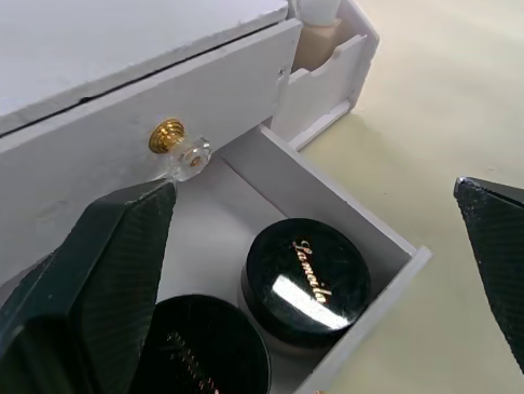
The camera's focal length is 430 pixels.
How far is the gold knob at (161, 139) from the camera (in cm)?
15.1
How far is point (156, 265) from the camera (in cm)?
8.7
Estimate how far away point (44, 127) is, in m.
0.111
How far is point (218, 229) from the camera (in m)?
0.214
